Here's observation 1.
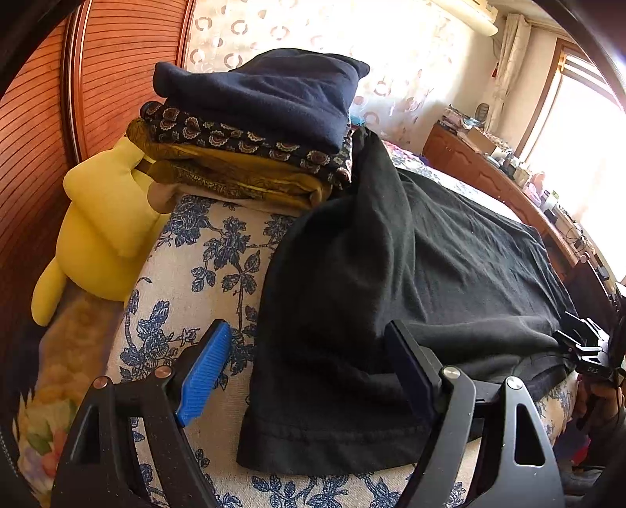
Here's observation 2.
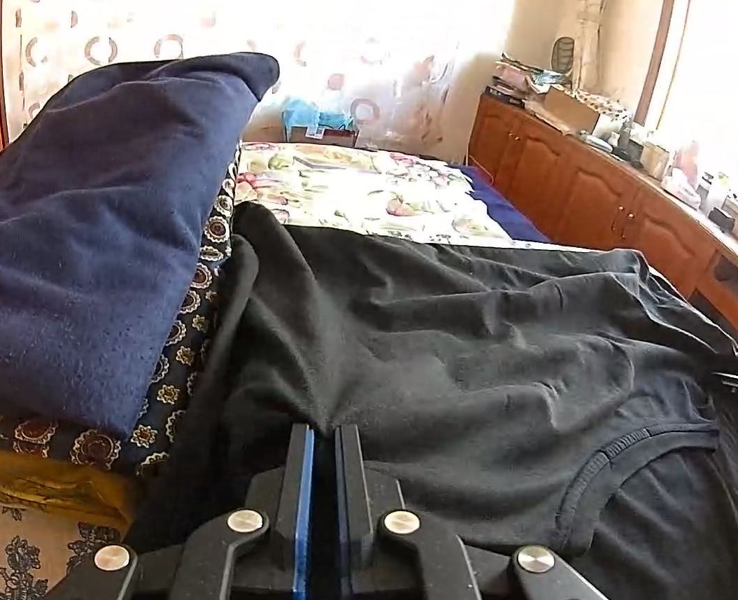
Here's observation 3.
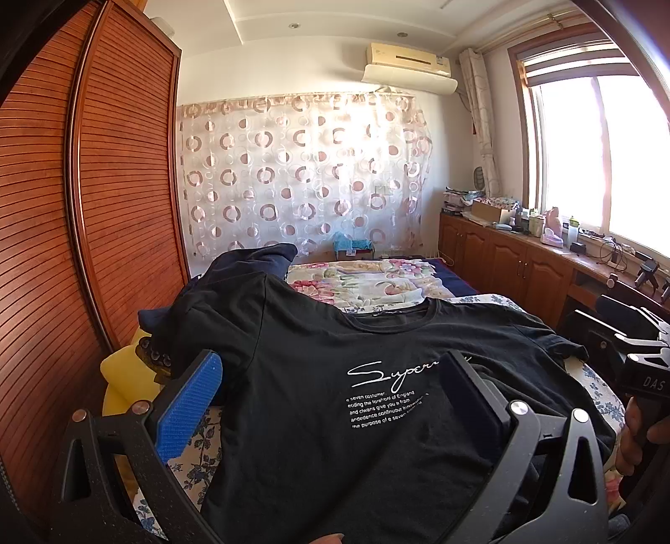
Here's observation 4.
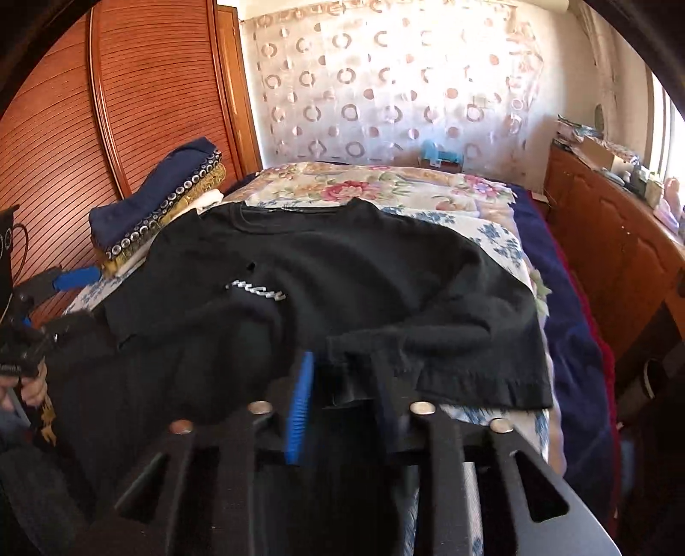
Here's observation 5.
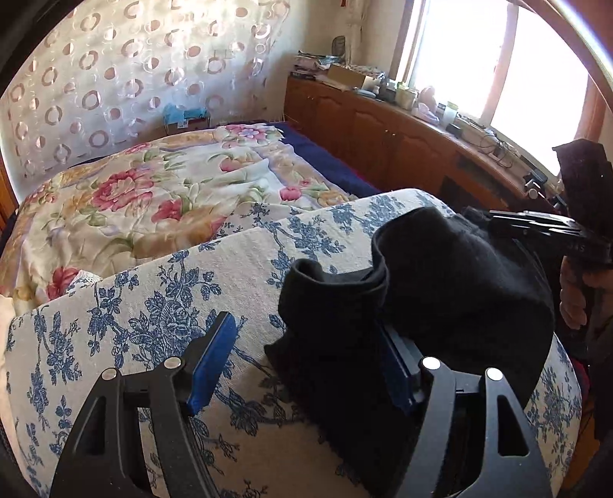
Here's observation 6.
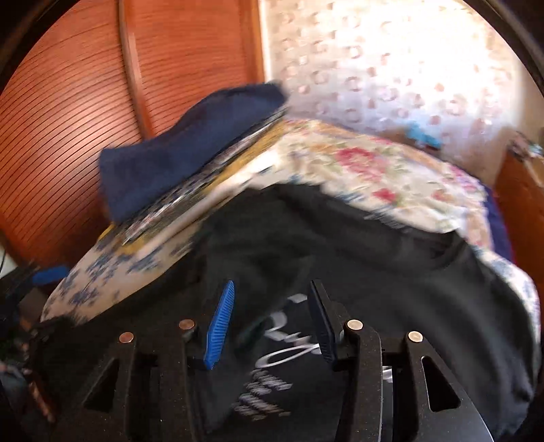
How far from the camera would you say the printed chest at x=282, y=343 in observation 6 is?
12.4 centimeters
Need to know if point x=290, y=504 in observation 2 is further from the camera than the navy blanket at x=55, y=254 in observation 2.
no
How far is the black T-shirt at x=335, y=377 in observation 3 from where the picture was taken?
31.8 centimeters
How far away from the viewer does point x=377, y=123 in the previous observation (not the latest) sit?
114.5 centimeters
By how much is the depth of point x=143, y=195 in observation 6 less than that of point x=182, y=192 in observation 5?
42.9 centimeters
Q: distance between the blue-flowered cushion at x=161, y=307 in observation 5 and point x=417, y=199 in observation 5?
29.4 centimeters
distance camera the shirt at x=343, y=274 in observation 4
23.0 centimeters
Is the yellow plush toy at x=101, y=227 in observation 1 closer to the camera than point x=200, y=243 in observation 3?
yes
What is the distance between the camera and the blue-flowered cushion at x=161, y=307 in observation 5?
13.0 centimeters
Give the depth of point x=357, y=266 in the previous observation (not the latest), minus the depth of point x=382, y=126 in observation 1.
-159.6 centimeters
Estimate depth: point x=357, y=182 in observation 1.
17.8 centimeters
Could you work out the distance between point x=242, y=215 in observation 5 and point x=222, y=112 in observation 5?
141.4 centimeters
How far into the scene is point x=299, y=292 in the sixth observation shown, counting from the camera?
14.7 centimeters
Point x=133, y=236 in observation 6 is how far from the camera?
18.7 centimeters
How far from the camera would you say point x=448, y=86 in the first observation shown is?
143.4 centimeters
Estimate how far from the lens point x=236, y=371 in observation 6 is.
11.2 centimeters
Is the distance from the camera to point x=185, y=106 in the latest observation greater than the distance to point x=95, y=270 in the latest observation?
yes
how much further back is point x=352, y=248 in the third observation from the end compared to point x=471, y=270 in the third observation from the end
4.9 centimeters
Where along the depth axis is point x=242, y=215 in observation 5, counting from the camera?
53.2 centimeters
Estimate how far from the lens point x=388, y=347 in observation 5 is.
8.4 centimeters
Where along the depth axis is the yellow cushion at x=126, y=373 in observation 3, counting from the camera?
35.0 centimeters
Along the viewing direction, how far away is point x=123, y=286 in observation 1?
24.8 centimeters
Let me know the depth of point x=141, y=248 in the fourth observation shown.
35.0 centimeters
